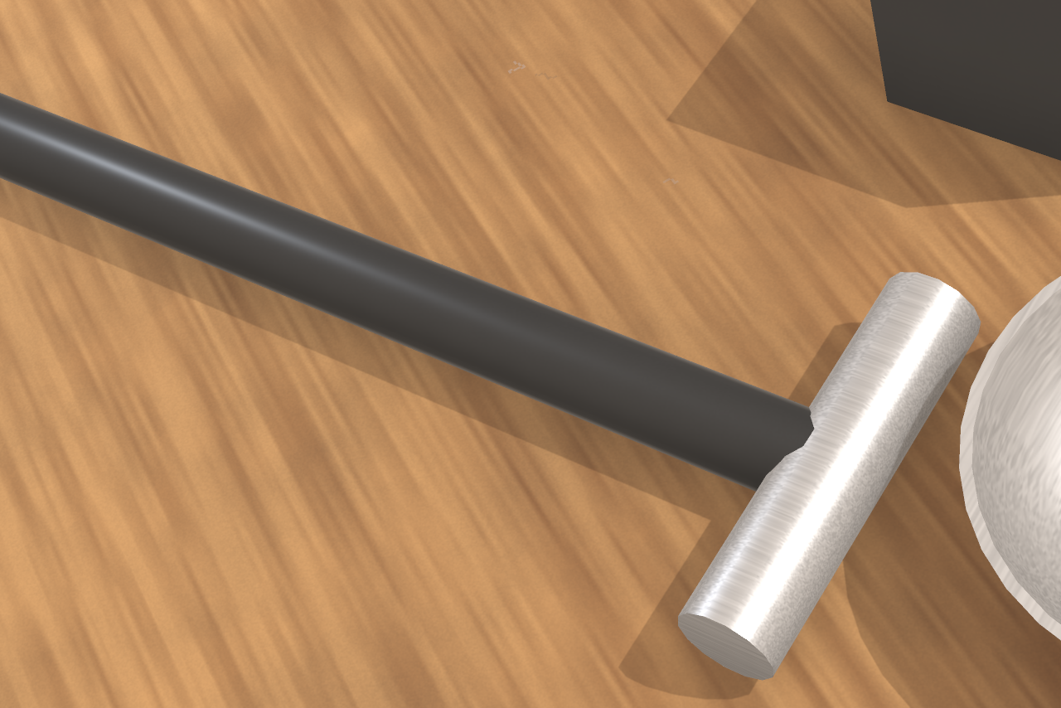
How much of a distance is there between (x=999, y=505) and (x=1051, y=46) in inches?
4.99

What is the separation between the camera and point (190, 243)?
647mm

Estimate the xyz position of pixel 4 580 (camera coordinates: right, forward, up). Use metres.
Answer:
(-0.146, 0.615, -0.063)

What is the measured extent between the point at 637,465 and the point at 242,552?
0.110 m

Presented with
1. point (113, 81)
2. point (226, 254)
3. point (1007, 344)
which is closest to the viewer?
point (1007, 344)

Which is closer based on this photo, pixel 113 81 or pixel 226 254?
pixel 226 254

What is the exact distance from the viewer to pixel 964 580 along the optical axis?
54.4cm

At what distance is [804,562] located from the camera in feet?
1.746

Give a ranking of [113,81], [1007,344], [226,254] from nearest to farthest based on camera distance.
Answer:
[1007,344]
[226,254]
[113,81]

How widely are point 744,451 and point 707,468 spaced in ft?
0.053

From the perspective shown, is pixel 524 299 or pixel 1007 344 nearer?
pixel 1007 344

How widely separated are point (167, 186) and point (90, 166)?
2.9 cm

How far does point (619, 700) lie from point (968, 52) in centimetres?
19.8

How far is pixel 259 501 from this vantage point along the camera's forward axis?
1.998 feet

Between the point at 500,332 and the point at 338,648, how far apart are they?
9.4cm

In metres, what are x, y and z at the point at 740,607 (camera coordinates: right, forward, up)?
(0.050, 0.525, -0.060)

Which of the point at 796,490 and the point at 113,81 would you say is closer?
the point at 796,490

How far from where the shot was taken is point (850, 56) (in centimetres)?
65.0

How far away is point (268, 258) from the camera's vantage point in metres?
0.630

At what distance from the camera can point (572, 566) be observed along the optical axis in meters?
0.573

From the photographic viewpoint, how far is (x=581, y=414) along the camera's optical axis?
22.97 inches

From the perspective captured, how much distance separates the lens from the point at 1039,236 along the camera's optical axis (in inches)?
23.51

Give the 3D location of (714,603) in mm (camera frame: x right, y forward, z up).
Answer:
(44, 527, -59)
